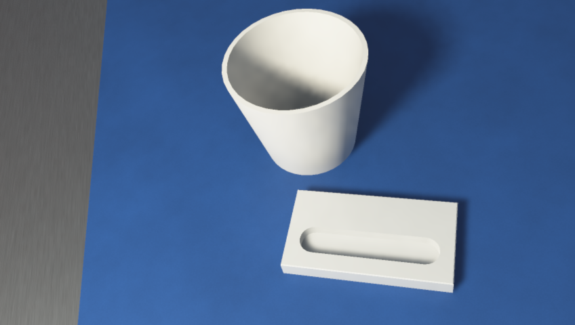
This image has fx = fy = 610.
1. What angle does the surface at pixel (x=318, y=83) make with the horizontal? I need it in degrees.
80
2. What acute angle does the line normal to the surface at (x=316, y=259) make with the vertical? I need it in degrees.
0
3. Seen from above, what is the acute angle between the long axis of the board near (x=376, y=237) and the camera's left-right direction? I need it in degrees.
12
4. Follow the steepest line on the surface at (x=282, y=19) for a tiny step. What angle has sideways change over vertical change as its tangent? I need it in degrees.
10
